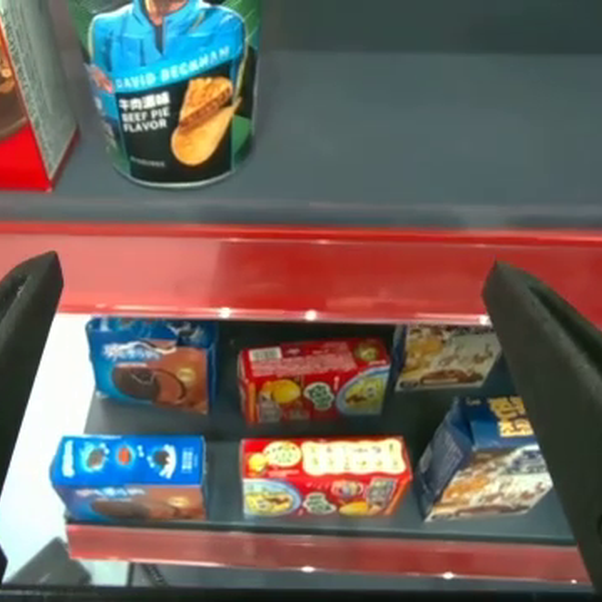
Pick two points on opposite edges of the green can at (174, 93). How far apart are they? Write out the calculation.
True size ≈ 6.1 cm
Edges: (92, 93), (255, 93)
Apparent size = 255 − 92 = 163 px
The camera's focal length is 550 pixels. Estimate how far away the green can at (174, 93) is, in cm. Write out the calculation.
Distance from the camera = focal length × true size / apparent size = 550 × 6.1 / 163 = 20.6 cm
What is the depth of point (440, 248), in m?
0.213
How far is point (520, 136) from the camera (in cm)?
24.5
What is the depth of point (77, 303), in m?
0.229
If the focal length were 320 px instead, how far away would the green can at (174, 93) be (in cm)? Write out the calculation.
Distance from the camera = focal length × true size / apparent size = 320 × 6.1 / 163 = 12.0 cm
